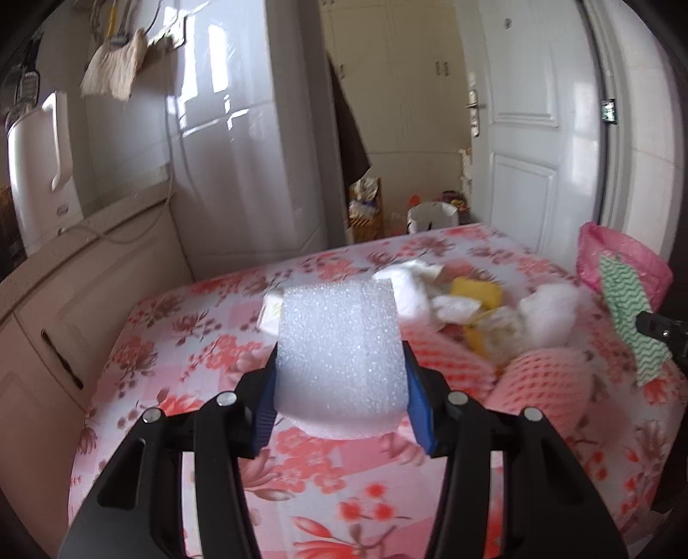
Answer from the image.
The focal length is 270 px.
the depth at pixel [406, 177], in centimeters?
About 205.4 cm.
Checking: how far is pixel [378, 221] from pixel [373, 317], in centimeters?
About 179.8 cm.
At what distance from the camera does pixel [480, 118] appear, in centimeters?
Somewhere near 113.9 cm.
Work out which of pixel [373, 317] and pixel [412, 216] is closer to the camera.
It looks like pixel [373, 317] is nearer.
